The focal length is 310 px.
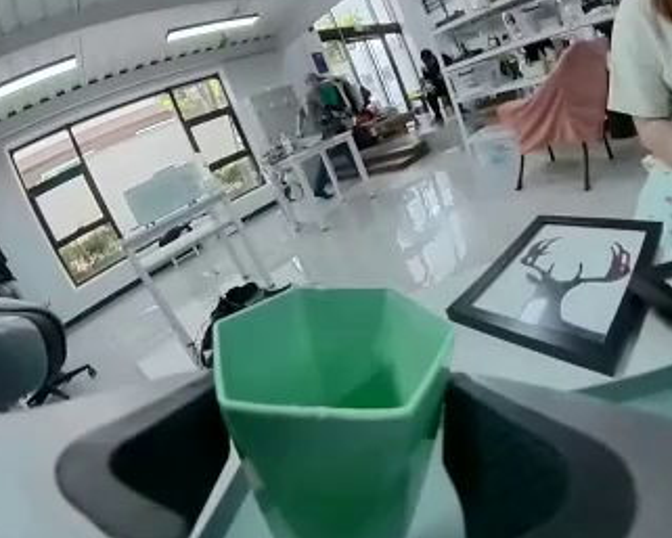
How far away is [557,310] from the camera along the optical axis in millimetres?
235

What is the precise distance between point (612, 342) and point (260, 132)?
5225 millimetres

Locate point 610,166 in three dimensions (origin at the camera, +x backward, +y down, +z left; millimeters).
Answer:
(-1641, -612, -1827)

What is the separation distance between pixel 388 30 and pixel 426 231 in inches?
176.70

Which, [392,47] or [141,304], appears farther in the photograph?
[392,47]

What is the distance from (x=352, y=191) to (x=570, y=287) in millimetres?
3707

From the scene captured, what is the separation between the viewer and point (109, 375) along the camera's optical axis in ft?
6.67

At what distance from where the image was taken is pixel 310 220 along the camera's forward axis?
3403mm

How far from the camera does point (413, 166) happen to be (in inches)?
146.77

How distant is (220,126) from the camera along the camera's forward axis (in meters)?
4.59

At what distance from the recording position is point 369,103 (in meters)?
4.90

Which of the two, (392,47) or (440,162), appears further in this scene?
(392,47)

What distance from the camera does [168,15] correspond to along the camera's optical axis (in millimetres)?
2584

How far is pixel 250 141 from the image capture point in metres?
4.67

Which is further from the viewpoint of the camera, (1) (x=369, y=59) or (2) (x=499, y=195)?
(1) (x=369, y=59)

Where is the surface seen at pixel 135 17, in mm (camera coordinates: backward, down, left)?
(-2107, -2332, 1939)

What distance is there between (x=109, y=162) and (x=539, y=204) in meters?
5.10
